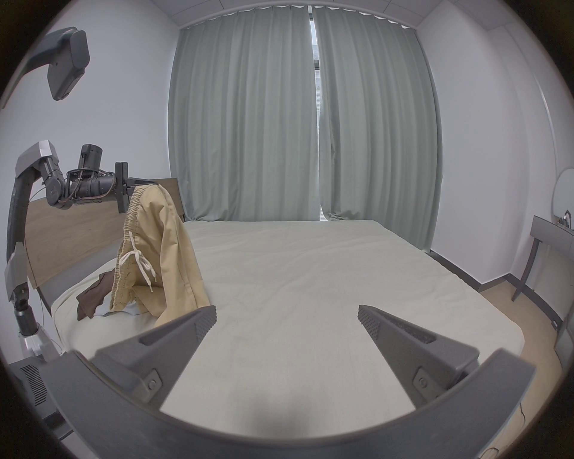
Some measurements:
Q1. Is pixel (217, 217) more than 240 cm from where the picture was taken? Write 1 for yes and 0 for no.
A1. 0

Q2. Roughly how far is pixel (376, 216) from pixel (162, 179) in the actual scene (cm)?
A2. about 212 cm

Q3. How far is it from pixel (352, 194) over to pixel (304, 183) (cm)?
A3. about 46 cm

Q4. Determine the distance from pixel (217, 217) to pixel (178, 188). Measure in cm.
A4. about 53 cm

